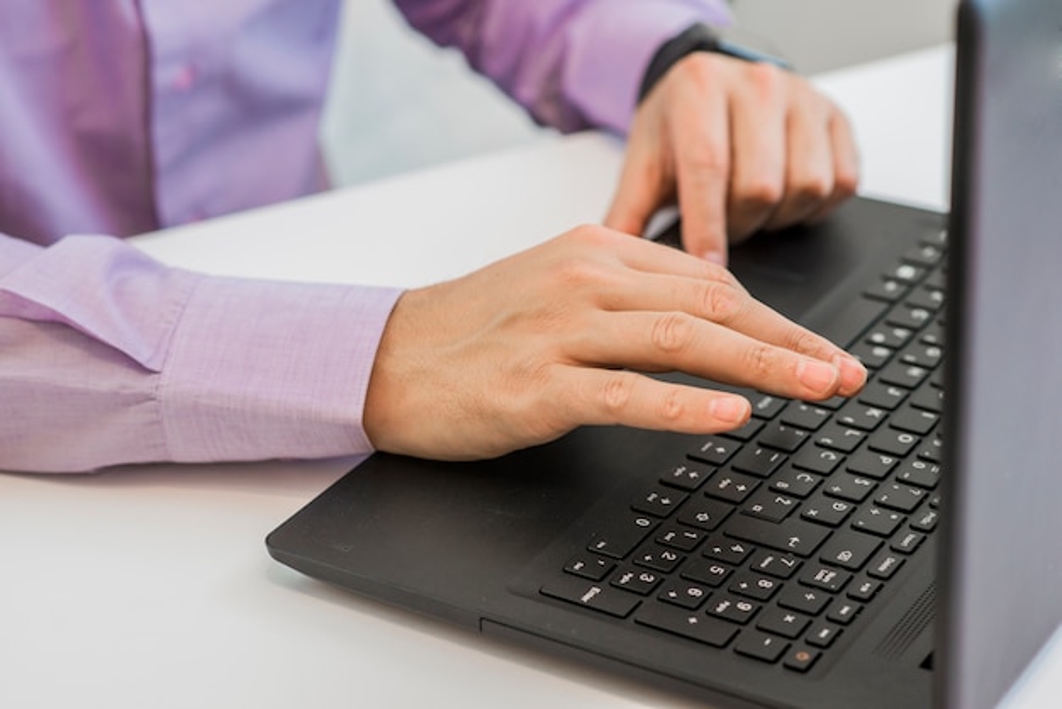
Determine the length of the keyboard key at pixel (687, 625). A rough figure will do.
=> 4 centimeters
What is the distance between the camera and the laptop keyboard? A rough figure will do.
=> 91 centimeters
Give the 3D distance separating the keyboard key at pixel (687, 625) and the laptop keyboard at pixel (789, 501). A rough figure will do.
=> 9 centimeters
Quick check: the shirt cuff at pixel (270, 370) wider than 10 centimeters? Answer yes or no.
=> No
